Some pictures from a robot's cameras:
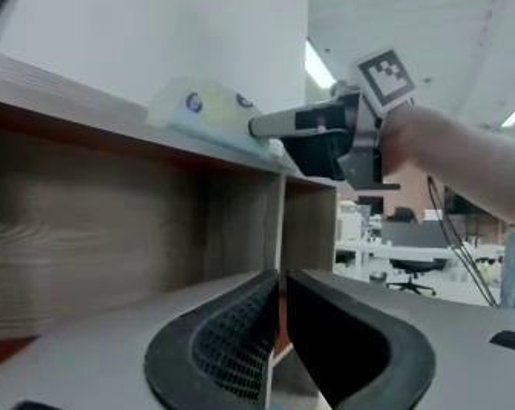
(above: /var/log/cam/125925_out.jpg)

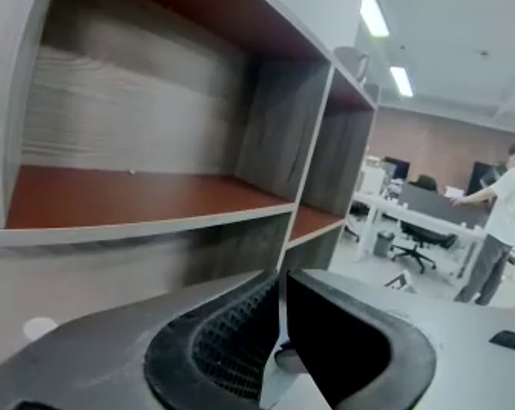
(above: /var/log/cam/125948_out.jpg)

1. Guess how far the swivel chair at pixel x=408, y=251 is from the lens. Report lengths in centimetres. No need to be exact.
272
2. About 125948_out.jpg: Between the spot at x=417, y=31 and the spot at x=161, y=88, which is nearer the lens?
spot at x=161, y=88
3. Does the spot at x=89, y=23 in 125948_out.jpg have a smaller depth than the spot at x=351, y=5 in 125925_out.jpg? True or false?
true
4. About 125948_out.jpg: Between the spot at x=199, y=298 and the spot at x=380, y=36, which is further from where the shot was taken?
spot at x=380, y=36
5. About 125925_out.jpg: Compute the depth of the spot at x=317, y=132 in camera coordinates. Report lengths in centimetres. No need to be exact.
23
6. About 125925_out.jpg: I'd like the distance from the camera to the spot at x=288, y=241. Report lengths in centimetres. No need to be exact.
57
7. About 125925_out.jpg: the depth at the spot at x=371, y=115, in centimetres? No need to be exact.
21
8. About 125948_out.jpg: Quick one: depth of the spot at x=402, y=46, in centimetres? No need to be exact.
238
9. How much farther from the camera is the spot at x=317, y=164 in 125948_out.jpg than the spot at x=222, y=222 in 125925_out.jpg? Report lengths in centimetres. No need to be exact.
21
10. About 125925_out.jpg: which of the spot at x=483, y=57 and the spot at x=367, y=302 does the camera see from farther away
spot at x=483, y=57
